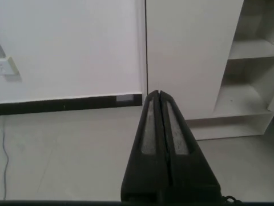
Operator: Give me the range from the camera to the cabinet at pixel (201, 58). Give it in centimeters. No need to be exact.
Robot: The depth is 45 cm.
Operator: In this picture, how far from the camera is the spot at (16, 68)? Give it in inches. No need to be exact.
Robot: Its depth is about 27 in.
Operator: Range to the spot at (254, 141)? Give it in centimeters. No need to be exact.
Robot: Roughly 67 cm.
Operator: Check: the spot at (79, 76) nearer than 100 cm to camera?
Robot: Yes
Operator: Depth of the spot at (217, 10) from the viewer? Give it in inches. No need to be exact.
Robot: I'd say 15 in.
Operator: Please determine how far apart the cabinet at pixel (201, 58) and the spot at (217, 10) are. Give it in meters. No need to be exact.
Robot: Around 0.11 m, point to point.
